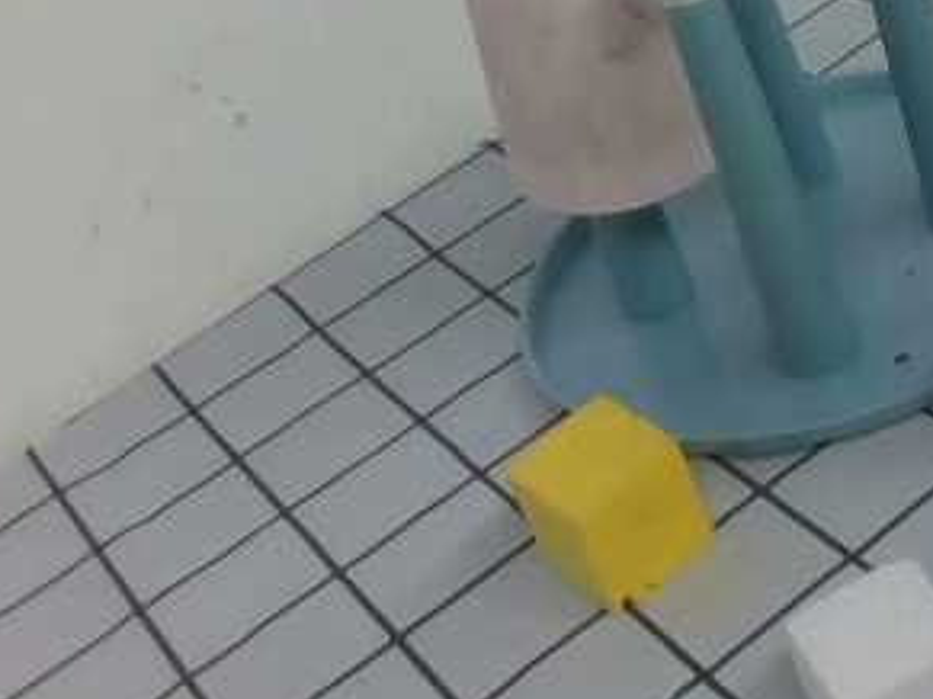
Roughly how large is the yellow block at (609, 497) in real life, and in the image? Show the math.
Real size ≈ 4.8 cm
Edge pixels: (554, 430), (670, 571)
Size in pixels = sqrt((670 - 554)^2 + (571 - 430)^2) = 183 px
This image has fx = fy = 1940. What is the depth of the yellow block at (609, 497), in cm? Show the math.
Distance = focal length * real size / size in pixels = 1940 * 4.8 / 183 = 50.9 cm
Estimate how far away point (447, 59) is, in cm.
76.0
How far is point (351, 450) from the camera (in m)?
0.627
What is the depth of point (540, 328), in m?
0.626
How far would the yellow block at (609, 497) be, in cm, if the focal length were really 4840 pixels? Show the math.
Distance = focal length * real size / size in pixels = 4840 * 4.8 / 183 = 127.0 cm
